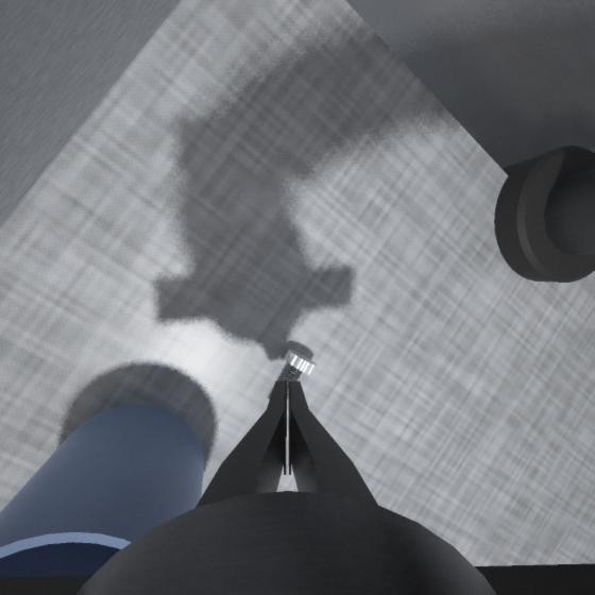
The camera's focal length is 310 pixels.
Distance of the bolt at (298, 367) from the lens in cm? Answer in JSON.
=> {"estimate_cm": 17.3}
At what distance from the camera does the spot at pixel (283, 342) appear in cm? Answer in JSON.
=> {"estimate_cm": 18.8}
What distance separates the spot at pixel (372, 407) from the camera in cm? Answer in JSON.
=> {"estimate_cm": 20.7}
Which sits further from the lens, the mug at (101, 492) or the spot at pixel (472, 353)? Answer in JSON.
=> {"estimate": "spot at pixel (472, 353)"}
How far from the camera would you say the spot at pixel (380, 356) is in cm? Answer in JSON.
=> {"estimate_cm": 20.5}
